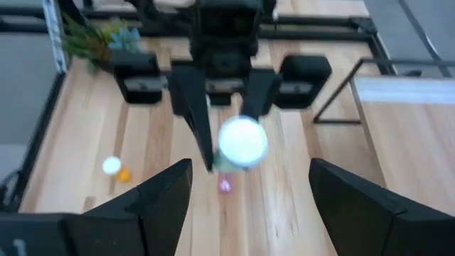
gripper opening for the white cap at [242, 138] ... 25 mm
